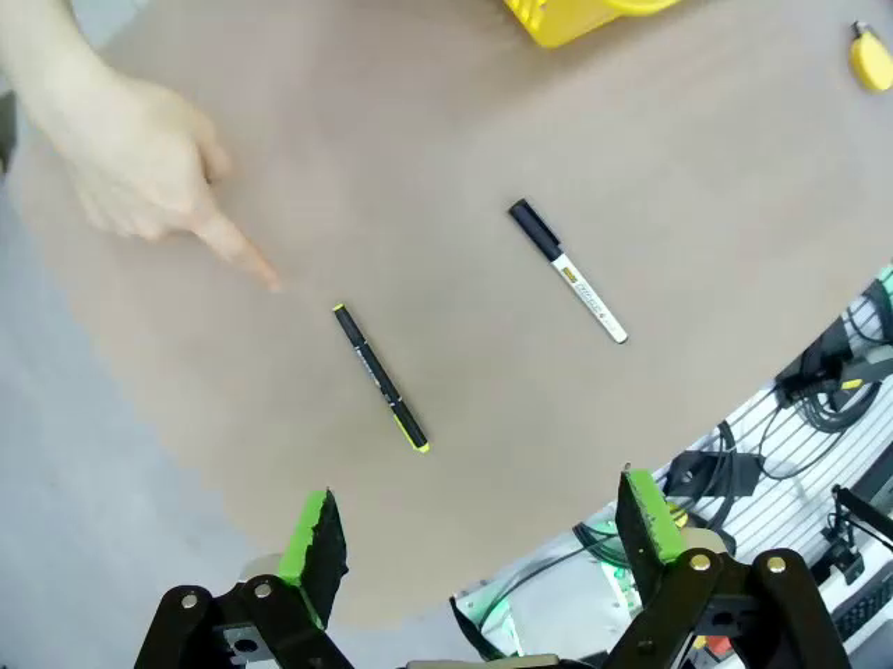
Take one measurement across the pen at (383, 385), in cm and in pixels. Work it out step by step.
Physical span ≈ 13.3 cm
Opposite edges: (335, 307), (424, 451)
Span in pixels = √((424 - 335)² + (451 - 307)²) = 169 px
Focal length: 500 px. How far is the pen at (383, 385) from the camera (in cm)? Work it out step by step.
Distance from the camera = focal length · physical span / span in pixels = 500 · 13.3 / 169 = 39.3 cm
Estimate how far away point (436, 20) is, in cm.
32.4
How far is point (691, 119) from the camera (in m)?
0.354
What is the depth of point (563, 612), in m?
0.543
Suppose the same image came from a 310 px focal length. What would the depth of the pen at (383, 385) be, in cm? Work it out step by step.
Distance from the camera = focal length · physical span / span in pixels = 310 · 13.3 / 169 = 24.4 cm
